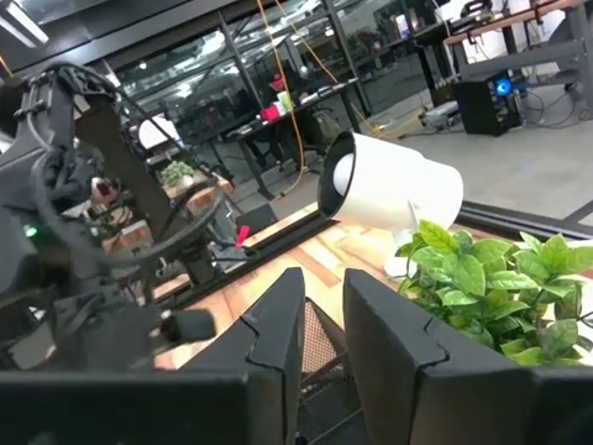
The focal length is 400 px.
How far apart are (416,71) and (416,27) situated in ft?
2.450

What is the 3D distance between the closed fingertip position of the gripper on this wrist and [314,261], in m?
0.578

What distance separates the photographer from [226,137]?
451.5 cm

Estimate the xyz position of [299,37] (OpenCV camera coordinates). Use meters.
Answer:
(0.033, -2.005, 4.345)

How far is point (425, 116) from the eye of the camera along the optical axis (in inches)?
167.08

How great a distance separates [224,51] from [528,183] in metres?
3.273

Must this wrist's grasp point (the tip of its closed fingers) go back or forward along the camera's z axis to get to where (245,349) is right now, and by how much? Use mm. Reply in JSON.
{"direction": "back", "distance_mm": 46}

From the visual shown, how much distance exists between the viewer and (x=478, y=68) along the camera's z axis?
3.473 meters

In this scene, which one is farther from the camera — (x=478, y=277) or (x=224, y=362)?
(x=478, y=277)

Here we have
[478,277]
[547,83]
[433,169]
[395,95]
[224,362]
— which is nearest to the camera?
[224,362]

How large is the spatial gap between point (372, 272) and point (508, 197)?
2.173 meters

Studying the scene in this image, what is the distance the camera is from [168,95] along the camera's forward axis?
4.331 meters

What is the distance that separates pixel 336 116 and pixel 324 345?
4.457 metres

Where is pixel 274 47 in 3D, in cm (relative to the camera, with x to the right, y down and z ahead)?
(-23.6, -189.9, 434.8)

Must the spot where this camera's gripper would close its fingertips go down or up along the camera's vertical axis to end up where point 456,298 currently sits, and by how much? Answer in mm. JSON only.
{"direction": "down", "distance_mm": 23}

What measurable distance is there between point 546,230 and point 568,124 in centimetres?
311.0

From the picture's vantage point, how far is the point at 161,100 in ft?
14.223

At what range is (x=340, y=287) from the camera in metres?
0.576

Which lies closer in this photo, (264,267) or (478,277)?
(478,277)

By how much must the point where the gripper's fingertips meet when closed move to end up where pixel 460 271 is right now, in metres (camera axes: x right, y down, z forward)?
(0.080, 0.009, 0.110)

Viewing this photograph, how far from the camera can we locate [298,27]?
432.3 centimetres

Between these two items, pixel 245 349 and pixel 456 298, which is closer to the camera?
pixel 245 349

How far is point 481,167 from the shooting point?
2.929 metres

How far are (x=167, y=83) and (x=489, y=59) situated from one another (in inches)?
125.10

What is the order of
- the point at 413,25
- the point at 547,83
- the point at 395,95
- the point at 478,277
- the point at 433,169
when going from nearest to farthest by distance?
the point at 478,277
the point at 433,169
the point at 547,83
the point at 413,25
the point at 395,95

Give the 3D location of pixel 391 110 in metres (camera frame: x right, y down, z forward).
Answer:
(1.107, -1.312, 4.722)

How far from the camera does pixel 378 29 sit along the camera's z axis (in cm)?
442.0
